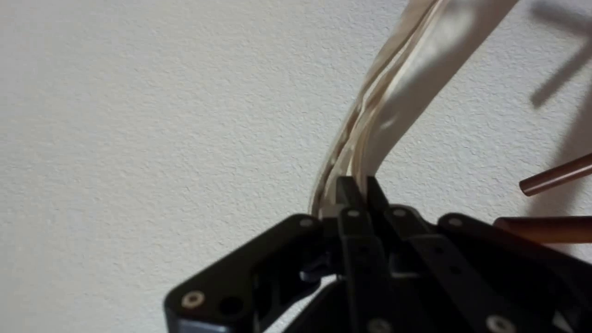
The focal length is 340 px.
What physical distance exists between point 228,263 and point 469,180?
1.618 ft

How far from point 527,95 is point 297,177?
0.38 meters

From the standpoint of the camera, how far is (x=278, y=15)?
0.61 metres

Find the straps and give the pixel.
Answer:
[416,88]

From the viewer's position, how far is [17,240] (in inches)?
23.90

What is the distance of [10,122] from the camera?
0.64 metres

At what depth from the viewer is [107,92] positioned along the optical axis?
623mm

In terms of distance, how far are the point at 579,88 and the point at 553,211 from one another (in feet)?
0.64

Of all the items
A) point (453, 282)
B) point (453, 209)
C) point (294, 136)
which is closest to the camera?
point (453, 282)

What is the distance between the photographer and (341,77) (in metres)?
0.57

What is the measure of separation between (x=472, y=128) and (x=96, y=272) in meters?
0.66

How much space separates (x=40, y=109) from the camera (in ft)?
2.09

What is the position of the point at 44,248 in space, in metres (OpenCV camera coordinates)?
(-0.447, 0.144, 0.598)

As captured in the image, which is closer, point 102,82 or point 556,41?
point 556,41

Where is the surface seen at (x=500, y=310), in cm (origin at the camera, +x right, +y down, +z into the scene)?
(4.3, 3.1, 7.3)

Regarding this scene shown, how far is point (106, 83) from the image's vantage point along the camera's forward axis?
0.63m

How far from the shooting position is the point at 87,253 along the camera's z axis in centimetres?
58.4

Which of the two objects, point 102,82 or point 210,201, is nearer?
point 210,201
